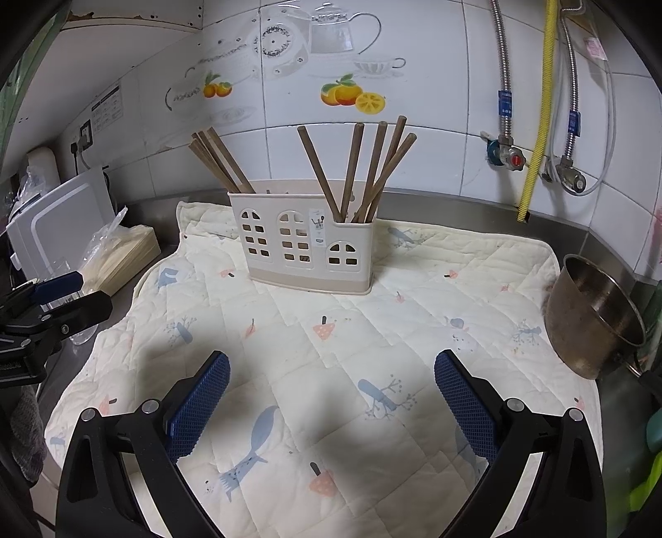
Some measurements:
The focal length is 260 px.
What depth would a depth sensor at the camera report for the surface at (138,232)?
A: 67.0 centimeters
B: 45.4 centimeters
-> B: 45.4 centimeters
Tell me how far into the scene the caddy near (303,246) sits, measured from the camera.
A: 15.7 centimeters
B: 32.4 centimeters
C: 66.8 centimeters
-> B: 32.4 centimeters
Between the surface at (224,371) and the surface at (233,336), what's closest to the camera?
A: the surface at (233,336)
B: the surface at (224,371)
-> B: the surface at (224,371)
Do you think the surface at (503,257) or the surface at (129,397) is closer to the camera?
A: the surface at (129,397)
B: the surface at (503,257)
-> A: the surface at (129,397)
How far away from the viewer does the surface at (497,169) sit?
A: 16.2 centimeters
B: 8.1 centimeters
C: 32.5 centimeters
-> C: 32.5 centimeters
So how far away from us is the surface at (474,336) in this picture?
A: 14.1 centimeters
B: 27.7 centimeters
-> B: 27.7 centimeters
